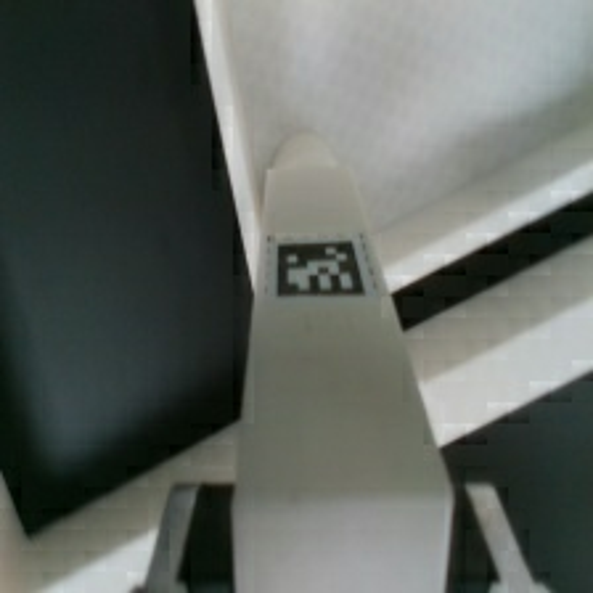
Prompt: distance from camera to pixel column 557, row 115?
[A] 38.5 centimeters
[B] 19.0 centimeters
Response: [B]

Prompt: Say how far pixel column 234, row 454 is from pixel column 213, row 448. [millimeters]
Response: 13 millimeters

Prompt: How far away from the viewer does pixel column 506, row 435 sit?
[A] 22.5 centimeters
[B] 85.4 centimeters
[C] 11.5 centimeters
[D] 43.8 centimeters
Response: [A]

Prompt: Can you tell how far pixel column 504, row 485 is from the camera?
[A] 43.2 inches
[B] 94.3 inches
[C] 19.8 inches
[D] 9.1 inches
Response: [D]

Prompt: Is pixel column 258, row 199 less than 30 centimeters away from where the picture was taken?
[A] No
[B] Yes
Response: [B]

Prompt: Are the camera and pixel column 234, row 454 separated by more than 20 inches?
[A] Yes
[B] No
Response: [B]

